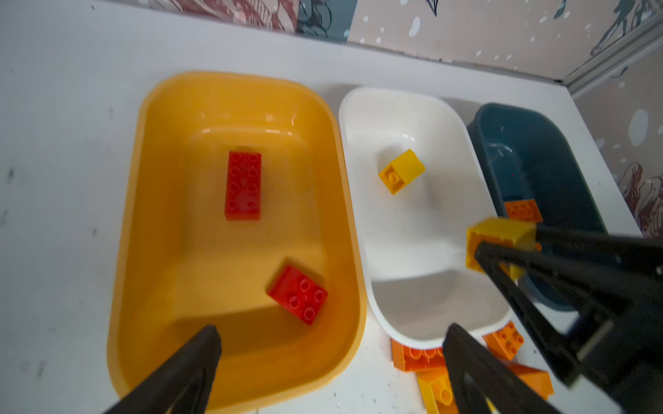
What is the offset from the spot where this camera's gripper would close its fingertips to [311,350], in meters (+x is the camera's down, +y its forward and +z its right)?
(0.068, 0.104, -0.016)

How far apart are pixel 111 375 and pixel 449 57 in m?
0.604

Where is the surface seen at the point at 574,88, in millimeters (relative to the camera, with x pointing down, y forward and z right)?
(-253, 547, 578)

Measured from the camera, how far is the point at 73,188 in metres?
0.207

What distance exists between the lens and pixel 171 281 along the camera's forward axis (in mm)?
198

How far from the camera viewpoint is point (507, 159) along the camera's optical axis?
37.8 centimetres

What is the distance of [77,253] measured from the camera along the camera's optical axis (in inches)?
7.59

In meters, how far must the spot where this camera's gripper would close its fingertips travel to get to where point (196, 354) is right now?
0.049

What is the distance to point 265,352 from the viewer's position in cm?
20.3

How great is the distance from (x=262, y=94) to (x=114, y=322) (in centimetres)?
20.3

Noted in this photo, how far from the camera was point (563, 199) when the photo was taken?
32.7cm

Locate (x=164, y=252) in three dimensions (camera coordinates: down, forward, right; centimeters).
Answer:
(3.9, 19.3, -13.8)

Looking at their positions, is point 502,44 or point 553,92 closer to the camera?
point 502,44

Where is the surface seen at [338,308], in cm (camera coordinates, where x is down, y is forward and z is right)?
(9.0, 20.9, 0.8)

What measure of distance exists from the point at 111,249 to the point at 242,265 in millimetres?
108

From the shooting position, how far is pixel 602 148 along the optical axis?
51.7 centimetres

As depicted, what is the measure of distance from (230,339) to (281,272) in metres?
0.067

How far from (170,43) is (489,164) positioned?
1.328ft

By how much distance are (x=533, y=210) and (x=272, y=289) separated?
37.6 centimetres

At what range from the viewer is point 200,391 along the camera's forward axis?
0.083m

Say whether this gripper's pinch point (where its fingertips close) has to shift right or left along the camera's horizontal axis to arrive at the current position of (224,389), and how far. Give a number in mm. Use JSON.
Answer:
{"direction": "left", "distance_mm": 72}

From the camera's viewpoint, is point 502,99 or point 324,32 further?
point 502,99

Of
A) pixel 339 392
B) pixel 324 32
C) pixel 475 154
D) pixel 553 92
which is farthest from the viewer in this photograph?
pixel 553 92

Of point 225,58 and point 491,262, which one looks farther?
point 225,58

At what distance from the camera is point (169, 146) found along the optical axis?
0.214 metres

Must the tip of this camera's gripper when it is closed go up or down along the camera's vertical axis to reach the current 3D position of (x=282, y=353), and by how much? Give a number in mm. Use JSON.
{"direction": "down", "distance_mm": 74}

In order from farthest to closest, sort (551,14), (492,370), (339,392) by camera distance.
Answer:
(551,14) → (339,392) → (492,370)
